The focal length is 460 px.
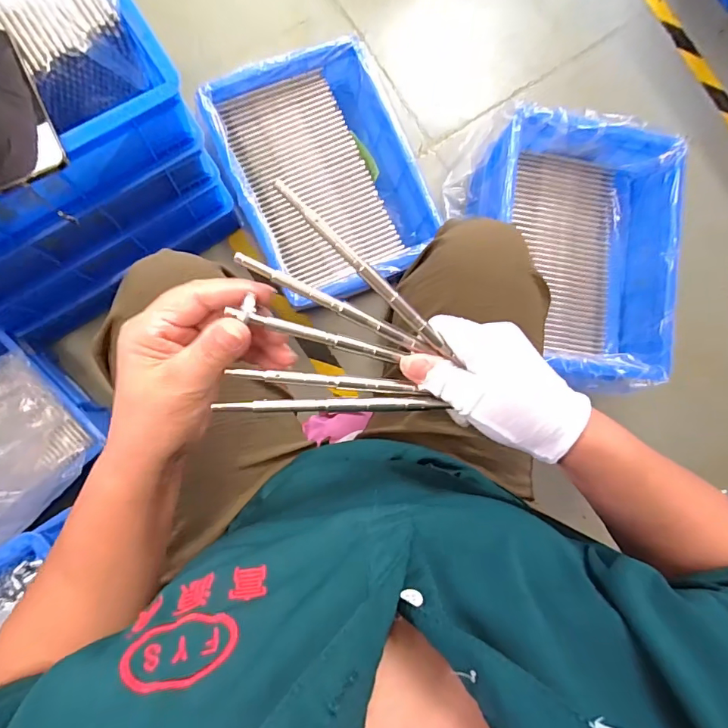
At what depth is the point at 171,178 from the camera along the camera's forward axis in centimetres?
61.0

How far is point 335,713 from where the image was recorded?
15.9cm

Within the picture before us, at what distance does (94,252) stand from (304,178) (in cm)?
37.2

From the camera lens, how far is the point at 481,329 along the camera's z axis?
0.309 m

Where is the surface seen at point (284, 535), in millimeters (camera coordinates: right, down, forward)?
(-46, 98, 265)

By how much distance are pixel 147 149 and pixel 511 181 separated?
516 mm

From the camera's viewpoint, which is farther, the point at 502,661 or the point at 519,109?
the point at 519,109

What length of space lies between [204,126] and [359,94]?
11.43 inches

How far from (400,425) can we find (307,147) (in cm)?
58.5

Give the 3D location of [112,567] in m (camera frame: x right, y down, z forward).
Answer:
(-0.158, 0.128, 0.292)

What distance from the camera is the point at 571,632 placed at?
20.0 cm

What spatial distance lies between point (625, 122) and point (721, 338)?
2.080 feet

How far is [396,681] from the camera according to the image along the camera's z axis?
0.618 ft

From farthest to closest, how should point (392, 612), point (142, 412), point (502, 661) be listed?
point (142, 412) > point (392, 612) > point (502, 661)

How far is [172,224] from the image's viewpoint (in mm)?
716

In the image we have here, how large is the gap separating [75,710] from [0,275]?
0.557 meters

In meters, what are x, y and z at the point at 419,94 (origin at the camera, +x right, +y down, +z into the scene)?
(0.118, -0.570, 0.980)

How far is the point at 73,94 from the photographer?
0.511 meters

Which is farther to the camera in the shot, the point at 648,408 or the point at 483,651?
the point at 648,408

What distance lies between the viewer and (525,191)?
2.625 ft

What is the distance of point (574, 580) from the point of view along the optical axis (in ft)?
0.766

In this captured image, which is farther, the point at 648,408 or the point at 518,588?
the point at 648,408

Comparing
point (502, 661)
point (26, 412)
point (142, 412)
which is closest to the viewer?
point (502, 661)
